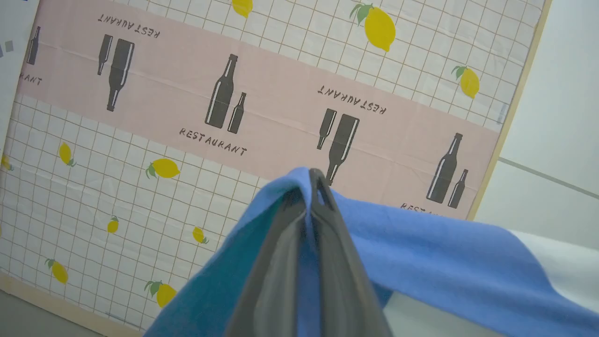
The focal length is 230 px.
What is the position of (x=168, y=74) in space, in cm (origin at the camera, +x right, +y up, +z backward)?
(-34.8, 22.9, -60.6)

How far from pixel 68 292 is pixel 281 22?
102.7 cm

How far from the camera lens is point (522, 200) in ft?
2.289

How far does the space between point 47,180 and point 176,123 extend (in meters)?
0.456

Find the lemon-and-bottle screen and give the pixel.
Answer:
(140, 117)

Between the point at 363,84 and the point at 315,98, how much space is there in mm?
124

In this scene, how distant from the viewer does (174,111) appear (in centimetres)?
61.6

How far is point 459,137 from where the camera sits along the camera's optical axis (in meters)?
0.575

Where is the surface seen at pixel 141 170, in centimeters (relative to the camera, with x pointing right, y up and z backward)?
(-44.5, -2.9, -64.0)

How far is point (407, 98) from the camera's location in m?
0.569

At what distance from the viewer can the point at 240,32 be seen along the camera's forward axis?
0.576 m

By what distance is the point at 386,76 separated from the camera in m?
0.567

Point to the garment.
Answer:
(420, 261)

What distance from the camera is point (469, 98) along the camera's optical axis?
56.3 cm

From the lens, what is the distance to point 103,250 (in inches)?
26.37

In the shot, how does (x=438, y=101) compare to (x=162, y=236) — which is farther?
(x=162, y=236)

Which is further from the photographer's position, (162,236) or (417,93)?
(162,236)

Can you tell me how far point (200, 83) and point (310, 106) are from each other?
0.299 metres

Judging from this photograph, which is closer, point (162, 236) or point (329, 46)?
point (329, 46)
